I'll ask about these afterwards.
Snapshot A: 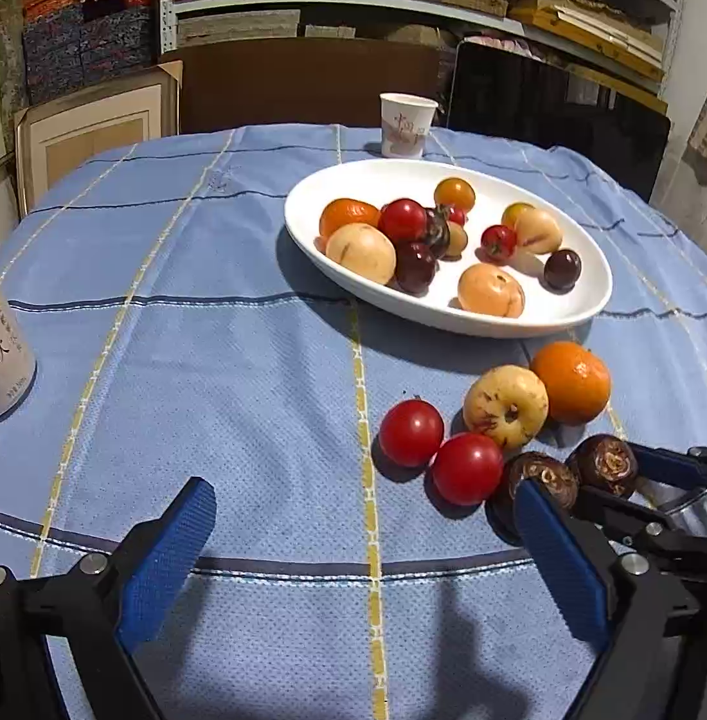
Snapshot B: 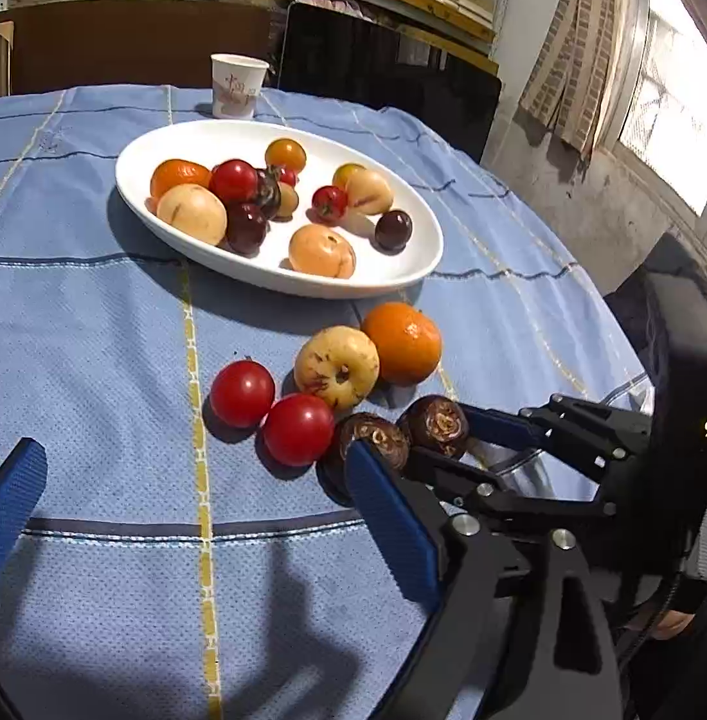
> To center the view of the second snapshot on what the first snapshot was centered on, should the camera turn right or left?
Left.
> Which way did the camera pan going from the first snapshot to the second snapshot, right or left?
Right.
